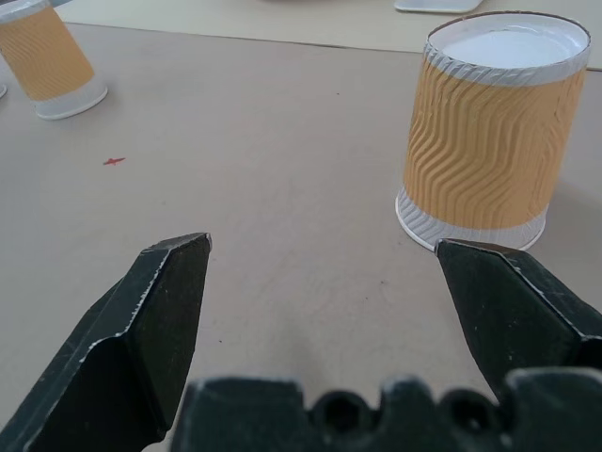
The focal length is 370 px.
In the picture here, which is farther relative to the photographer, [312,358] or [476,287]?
[312,358]

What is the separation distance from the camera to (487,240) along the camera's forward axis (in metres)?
0.163

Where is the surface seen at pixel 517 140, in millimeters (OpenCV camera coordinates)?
(79, -29, 133)

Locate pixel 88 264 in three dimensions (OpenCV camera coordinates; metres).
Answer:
(-0.114, 0.023, 0.204)

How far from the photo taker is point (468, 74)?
0.132 m

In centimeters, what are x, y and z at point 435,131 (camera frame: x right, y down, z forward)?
(5.6, -3.7, 15.0)

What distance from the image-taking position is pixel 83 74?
13.50 inches

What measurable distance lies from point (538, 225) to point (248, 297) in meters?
0.135

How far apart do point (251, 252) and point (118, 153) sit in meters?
0.156

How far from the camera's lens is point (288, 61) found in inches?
13.99

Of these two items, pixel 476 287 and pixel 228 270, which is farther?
pixel 228 270

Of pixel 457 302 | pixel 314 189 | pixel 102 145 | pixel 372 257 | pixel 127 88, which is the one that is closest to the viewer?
pixel 457 302

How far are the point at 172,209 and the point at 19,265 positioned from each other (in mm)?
91

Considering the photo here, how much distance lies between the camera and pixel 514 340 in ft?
0.234

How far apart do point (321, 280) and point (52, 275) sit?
5.80 inches

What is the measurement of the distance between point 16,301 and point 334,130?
21.2cm

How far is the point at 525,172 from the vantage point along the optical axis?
0.467 ft

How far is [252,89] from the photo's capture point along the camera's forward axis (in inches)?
12.69

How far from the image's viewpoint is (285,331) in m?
0.158

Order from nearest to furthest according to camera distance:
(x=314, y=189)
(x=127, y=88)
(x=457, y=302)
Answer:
(x=457, y=302) → (x=314, y=189) → (x=127, y=88)

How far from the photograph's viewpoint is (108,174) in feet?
0.855

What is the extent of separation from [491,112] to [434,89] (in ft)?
0.076

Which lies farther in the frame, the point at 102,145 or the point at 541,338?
the point at 102,145
